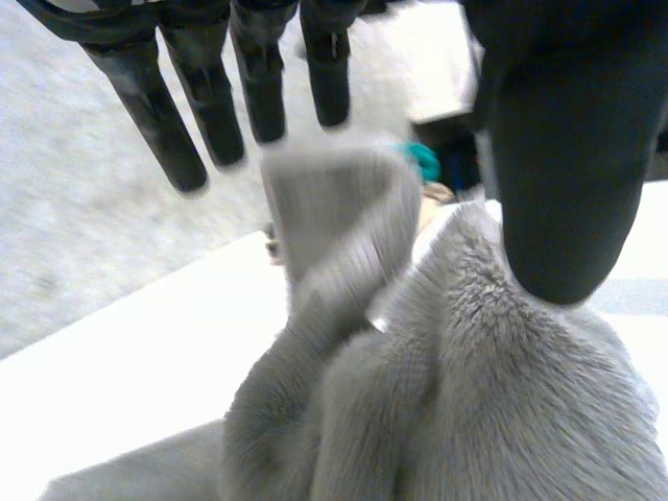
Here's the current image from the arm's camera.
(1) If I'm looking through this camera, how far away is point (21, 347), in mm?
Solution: 555 millimeters.
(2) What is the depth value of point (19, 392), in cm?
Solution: 41 centimeters.
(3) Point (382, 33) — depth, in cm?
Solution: 153 centimeters.
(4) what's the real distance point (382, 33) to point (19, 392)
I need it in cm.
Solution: 156 centimeters.
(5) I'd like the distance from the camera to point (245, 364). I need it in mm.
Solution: 345 millimeters.
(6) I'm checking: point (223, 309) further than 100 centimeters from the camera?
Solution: No.
